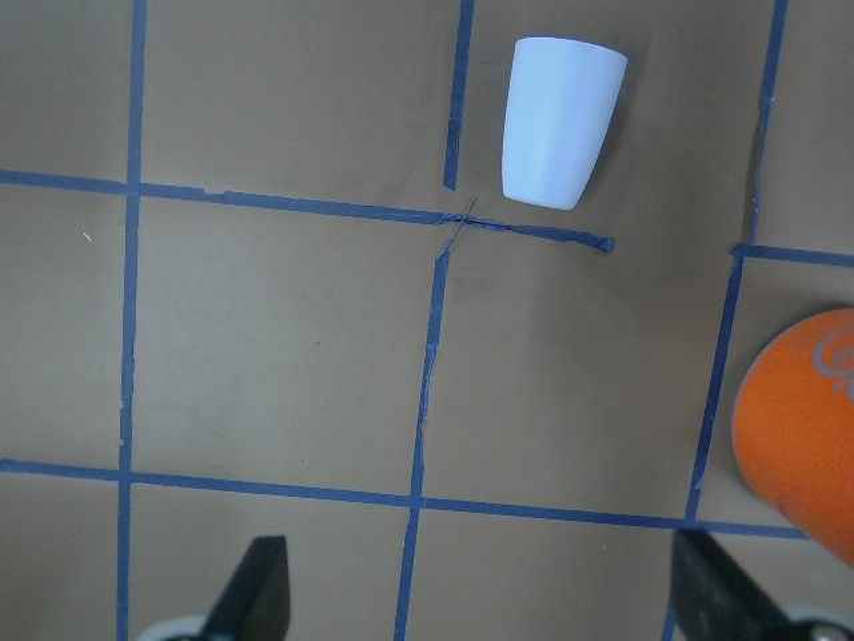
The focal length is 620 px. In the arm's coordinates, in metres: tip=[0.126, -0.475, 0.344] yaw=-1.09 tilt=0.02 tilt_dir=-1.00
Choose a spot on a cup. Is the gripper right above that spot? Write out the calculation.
Cup: pixel (561, 120)
Going straight down, the gripper lands at: (438, 350)
Offset right in the picture ≈ 0.083 m
Offset up in the picture ≈ 0.164 m
Picture right, in the arm's axes = (cos(yaw), sin(yaw)) = (cos(-1.09), sin(-1.09)) = (0.462, -0.887)
Picture up, in the arm's axes = (-sin(yaw), cos(yaw)) = (0.887, 0.462)
Move = offset right × picture right + offset up × picture up = 0.083 × (0.462, -0.887) + 0.164 × (0.887, 0.462) = (0.184, 0.002) m
Target = tip + move = (0.126, -0.475) + (0.184, 0.002) = (0.310, -0.473) m
Length of the move = √(0.184² + 0.002²) = 0.184 m
Lined up (within 0.02 m)? 0.184 ≥ 0.02, so no
